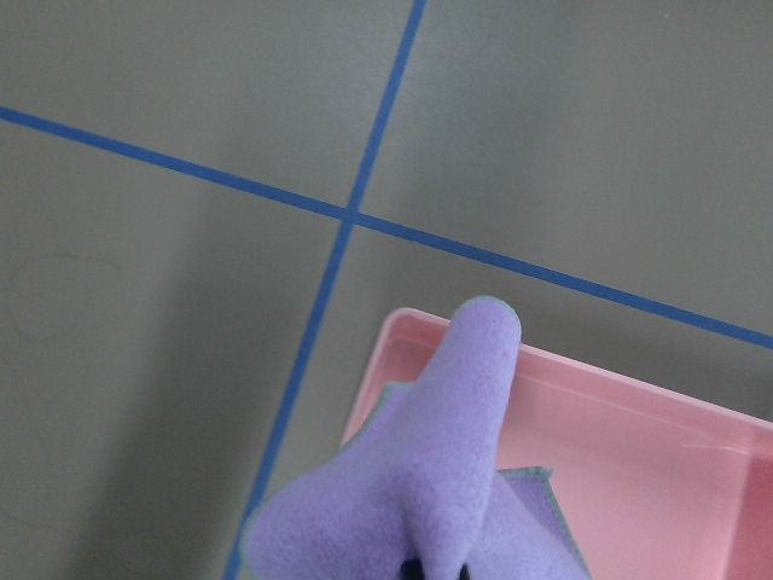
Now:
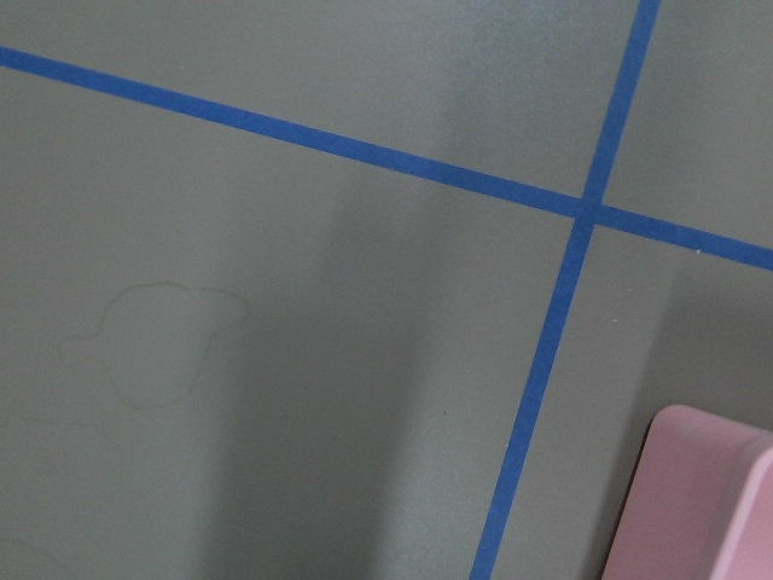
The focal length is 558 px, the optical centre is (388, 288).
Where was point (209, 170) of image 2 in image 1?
[129, 195]
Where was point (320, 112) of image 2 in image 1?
[207, 160]
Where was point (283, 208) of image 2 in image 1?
[179, 220]
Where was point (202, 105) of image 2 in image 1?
[127, 153]
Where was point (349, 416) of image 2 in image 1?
[219, 359]
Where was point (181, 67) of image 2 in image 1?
[114, 129]
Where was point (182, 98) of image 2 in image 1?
[114, 149]
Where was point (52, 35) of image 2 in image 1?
[25, 106]
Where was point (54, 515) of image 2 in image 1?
out of view
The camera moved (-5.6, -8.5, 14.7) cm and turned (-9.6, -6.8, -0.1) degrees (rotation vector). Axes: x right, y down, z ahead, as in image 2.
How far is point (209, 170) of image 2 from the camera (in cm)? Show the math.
In image 1: (129, 195)
Lens distortion: small
With the camera's turn undone = (129, 195) rotated by (9.6, 6.8, 0.1) degrees = (197, 102)
Disparity in y = 102 - 170 = -68 px
Pixels from centre = 102 - 288 = -186 px
Depth = (focal length * move down - pixels from centre * move ahead) / disparity = (558 * (-8.5) - (-186) * 14.7) / (-68) = (-4743 - (-2734.2)) / (-68) = -2008.8 / (-68) = 29.5 cm
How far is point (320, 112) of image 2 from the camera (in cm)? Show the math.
In image 1: (207, 160)
Lens distortion: small
With the camera's turn undone = (207, 160) rotated by (9.6, 6.8, 0.1) degrees = (271, 62)
Disparity in y = 62 - 112 = -50 px
Pixels from centre = 62 - 288 = -226 px
Depth = (focal length * move down - pixels from centre * move ahead) / disparity = (558 * (-8.5) - (-226) * 14.7) / (-50) = (-4743 - (-3322.2)) / (-50) = -1420.8 / (-50) = 28.4 cm
